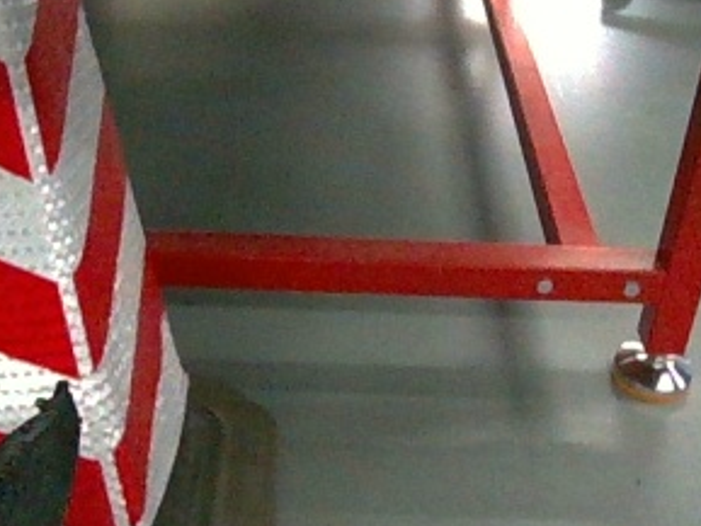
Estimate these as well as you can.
Prompt: Is the distance from the camera to the surface at (532, 163) smaller than the distance from the camera to the surface at (129, 330)? Yes or no?
Response: No.

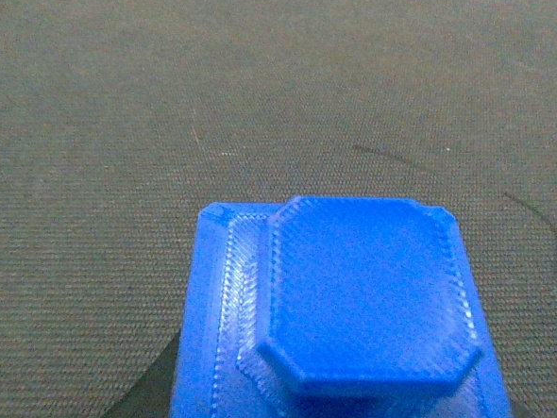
Prompt: Is the distance from the camera to the surface at (150, 173) smaller than the distance from the camera to the surface at (401, 225)? Yes or no?
Response: No.

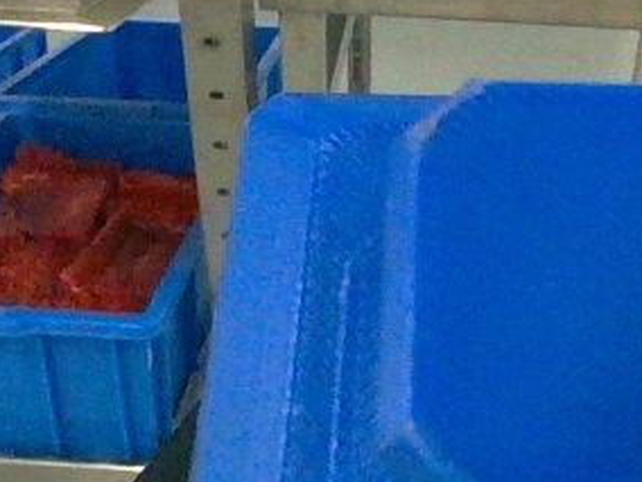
Prompt: Is the distance from the camera to the surface at (509, 12) smaller than the distance from the camera to the surface at (396, 474)? Yes or no?
Response: No.

